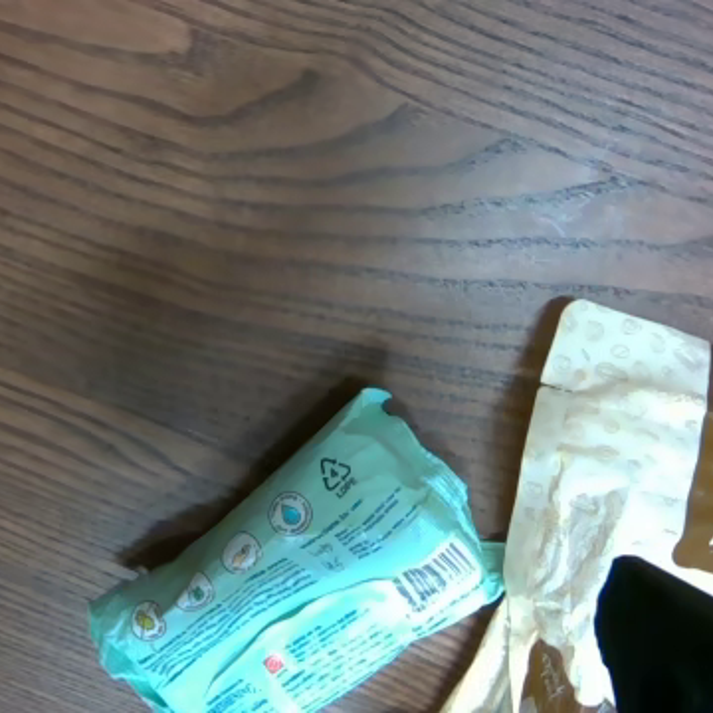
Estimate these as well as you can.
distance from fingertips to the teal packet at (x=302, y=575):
10.6 centimeters
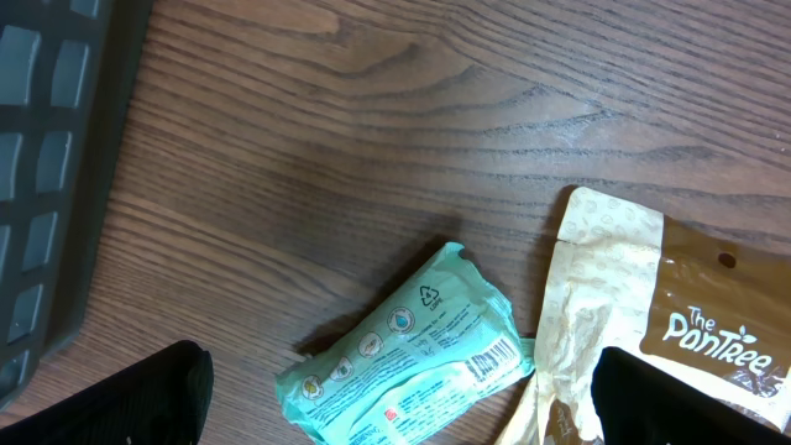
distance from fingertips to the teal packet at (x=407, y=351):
10.3 centimeters
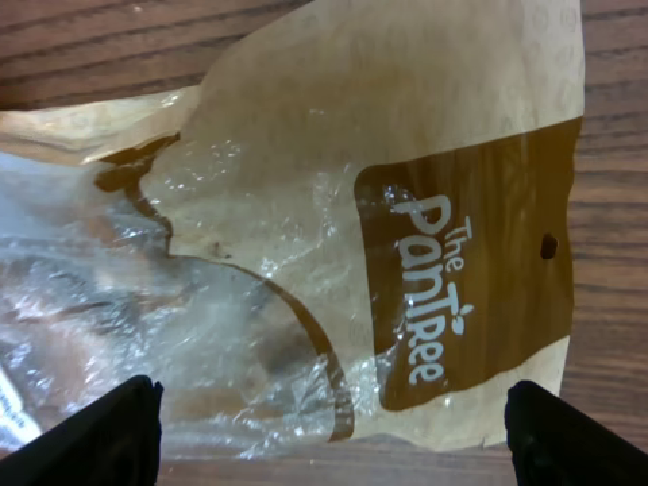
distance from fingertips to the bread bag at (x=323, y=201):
5.8 centimeters
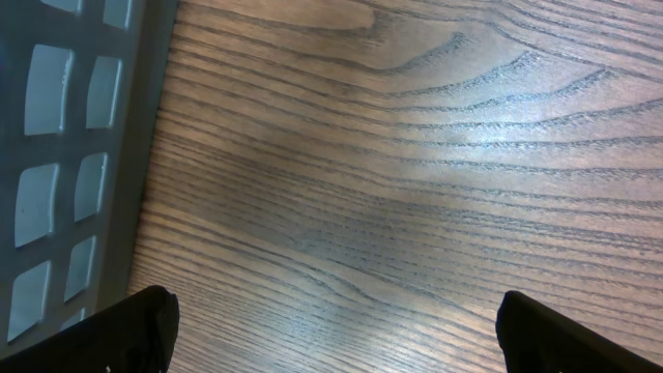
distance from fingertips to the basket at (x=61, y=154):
9.8 centimeters
